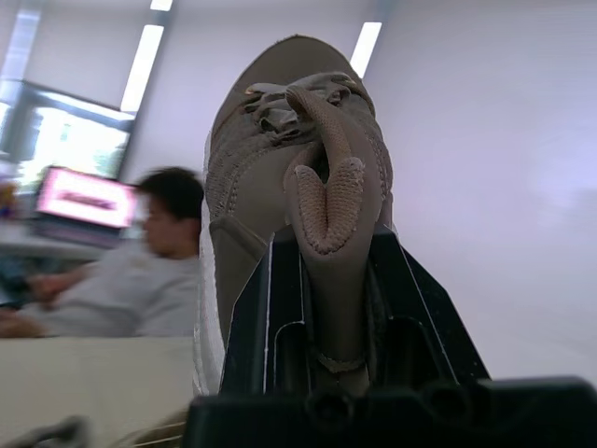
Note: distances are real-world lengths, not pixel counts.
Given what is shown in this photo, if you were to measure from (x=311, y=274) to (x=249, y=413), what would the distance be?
1.05 inches

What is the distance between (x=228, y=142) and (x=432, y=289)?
0.097m

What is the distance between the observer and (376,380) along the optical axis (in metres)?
0.070

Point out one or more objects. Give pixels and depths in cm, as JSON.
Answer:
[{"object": "large grey shoe", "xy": [279, 140], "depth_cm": 11.8}]

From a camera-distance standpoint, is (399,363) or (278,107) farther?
(278,107)

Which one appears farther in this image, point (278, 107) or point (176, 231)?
point (176, 231)

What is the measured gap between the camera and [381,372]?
6.8 cm

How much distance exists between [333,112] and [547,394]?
76 millimetres

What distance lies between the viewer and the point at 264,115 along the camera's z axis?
0.133m

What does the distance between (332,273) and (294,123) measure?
0.064 meters

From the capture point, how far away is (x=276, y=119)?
127 millimetres

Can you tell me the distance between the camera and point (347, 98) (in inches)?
5.35

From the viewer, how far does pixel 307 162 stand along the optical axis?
0.098 meters

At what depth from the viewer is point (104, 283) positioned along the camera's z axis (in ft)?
3.043

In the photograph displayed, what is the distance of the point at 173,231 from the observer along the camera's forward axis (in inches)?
36.61

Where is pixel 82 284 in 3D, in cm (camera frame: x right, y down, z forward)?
(-57.9, 15.3, 94.1)

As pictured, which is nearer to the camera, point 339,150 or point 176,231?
point 339,150

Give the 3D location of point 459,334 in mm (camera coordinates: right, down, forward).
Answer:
(26, 18, 61)
